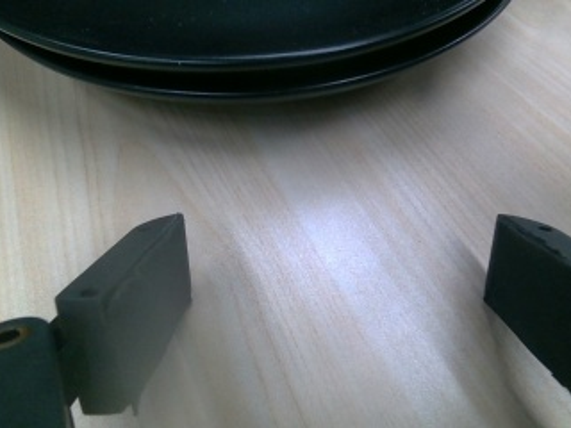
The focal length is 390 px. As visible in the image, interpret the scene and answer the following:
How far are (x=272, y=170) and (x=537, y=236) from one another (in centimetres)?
7.6

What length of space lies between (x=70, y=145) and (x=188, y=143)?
0.128 ft

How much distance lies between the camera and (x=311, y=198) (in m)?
0.116

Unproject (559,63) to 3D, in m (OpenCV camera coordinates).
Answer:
(0.103, -0.057, 0.139)

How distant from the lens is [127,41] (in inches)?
3.82

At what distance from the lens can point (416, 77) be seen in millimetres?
139

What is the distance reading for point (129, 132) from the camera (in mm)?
132

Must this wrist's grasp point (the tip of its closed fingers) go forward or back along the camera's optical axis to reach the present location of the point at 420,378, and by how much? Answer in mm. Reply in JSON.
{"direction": "back", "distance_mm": 22}

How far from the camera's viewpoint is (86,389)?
6.3 centimetres

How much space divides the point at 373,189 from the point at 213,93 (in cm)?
5.4

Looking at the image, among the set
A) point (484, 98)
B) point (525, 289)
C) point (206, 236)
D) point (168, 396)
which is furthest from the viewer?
point (484, 98)

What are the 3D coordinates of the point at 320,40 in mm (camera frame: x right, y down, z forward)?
(9, -43, 95)

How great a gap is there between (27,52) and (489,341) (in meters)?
0.145

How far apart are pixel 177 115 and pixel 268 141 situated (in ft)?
0.112

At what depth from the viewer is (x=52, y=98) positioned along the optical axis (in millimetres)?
141

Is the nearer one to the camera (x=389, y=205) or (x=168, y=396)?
(x=168, y=396)

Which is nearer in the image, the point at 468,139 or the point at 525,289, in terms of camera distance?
the point at 525,289

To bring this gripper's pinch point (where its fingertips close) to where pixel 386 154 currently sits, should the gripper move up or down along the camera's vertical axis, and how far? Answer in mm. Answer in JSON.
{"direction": "up", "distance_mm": 25}

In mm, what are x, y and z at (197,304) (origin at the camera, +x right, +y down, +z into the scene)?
(-23, 24, 102)

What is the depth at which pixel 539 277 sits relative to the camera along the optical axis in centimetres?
6.4

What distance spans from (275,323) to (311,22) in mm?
78

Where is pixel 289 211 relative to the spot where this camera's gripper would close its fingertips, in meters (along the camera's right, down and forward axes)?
(-0.013, -0.007, 0.003)

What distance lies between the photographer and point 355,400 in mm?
89

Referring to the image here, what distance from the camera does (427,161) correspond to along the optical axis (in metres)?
0.121

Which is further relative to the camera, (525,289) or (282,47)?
(282,47)

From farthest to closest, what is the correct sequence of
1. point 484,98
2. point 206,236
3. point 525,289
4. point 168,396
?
1. point 484,98
2. point 206,236
3. point 168,396
4. point 525,289

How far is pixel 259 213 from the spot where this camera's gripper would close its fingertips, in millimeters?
23
